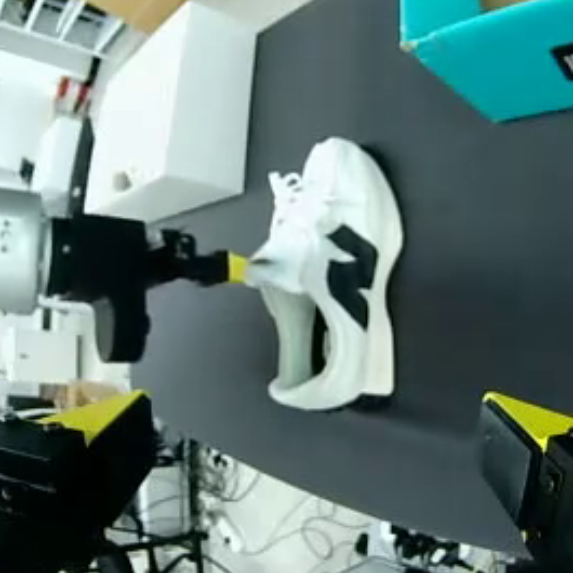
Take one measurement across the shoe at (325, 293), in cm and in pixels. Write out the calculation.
Real size ≈ 28.3 cm
Edges: (325, 141), (325, 409)
Size in pixels = 409 − 141 = 268 px
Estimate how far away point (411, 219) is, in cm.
47.1
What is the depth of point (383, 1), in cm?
54.8
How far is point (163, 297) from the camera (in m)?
0.843
